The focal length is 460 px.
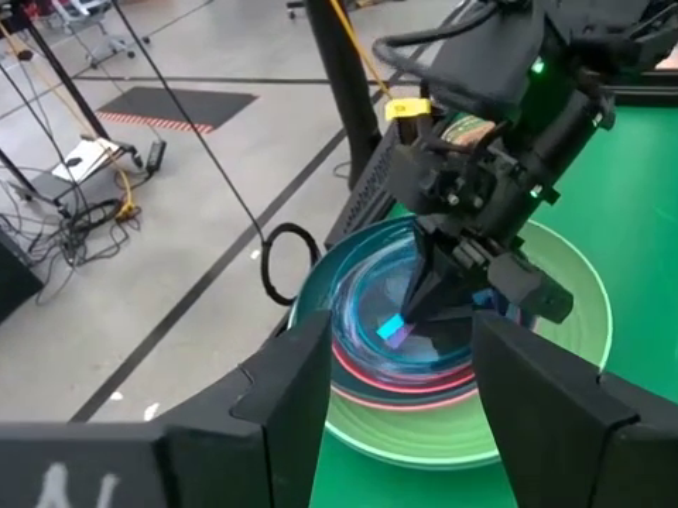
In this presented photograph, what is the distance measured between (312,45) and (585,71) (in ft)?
11.91

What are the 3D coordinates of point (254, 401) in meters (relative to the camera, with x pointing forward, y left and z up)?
(0.064, 0.012, -0.021)

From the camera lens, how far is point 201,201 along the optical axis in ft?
7.74

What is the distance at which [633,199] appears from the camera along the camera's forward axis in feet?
1.48

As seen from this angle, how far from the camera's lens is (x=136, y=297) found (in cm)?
192.4

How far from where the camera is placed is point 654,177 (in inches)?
18.40

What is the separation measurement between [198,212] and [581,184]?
2.04 metres

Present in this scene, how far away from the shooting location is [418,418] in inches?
12.05

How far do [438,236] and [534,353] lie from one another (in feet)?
0.86

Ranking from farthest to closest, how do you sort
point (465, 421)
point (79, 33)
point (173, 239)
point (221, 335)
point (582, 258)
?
1. point (79, 33)
2. point (173, 239)
3. point (221, 335)
4. point (582, 258)
5. point (465, 421)

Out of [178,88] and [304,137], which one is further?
[178,88]

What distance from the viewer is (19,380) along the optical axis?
1.74 meters

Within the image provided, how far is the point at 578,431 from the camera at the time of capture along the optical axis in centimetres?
6.3

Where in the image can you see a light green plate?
(571, 325)

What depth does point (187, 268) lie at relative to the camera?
1.97 m

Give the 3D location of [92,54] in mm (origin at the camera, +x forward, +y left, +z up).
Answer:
(4477, 2353, 1911)

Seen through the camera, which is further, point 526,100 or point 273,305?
point 273,305

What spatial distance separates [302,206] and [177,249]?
59.6 cm
